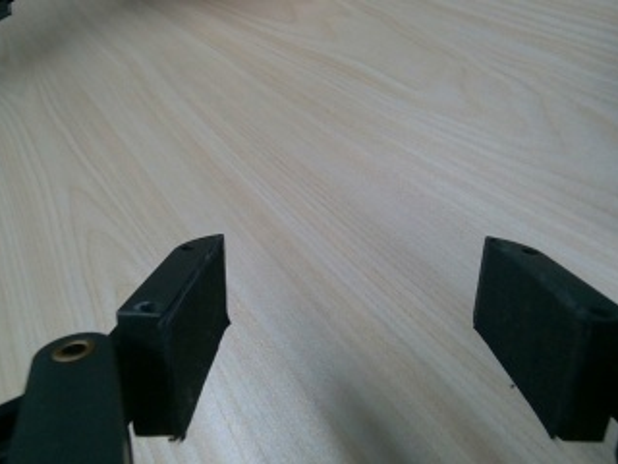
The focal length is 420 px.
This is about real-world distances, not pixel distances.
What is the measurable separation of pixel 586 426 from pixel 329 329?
0.272 feet

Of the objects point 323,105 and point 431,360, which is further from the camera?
point 323,105

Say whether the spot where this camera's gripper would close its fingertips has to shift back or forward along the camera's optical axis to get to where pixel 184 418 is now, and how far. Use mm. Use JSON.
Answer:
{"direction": "back", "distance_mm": 39}

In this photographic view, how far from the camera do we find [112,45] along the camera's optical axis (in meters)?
0.316

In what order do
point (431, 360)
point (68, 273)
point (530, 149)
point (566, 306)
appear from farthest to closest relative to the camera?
point (68, 273)
point (530, 149)
point (431, 360)
point (566, 306)

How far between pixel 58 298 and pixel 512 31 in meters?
0.245

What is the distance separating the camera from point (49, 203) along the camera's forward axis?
8.81 inches

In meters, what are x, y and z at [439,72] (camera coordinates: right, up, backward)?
(0.063, 0.077, -0.201)

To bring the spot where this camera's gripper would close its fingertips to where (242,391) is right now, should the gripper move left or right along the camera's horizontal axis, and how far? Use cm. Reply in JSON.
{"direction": "left", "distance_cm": 3.1}

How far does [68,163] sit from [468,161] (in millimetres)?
215

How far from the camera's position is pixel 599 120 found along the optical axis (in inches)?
6.33

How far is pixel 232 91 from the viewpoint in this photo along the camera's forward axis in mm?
239

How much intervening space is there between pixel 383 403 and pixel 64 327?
13.2 cm

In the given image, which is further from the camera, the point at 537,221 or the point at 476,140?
the point at 476,140

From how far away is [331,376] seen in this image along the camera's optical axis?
13.3 cm

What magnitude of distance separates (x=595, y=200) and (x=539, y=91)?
0.060 meters

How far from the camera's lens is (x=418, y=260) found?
148mm

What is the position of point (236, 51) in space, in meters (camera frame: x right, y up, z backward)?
(-0.045, 0.114, -0.263)

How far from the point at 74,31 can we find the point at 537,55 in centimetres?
35.5

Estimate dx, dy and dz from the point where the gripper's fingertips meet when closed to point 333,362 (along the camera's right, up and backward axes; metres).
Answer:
(-0.001, -0.036, -0.023)

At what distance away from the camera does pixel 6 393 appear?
16.2cm

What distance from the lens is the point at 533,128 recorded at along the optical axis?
0.548 ft

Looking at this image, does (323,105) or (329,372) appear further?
(323,105)

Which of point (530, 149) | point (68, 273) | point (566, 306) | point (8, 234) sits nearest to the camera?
point (566, 306)

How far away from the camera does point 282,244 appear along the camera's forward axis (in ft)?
0.551

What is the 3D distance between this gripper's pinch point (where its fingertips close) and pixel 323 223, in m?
0.057

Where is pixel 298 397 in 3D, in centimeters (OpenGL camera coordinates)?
(-0.3, -5.2, -13.2)
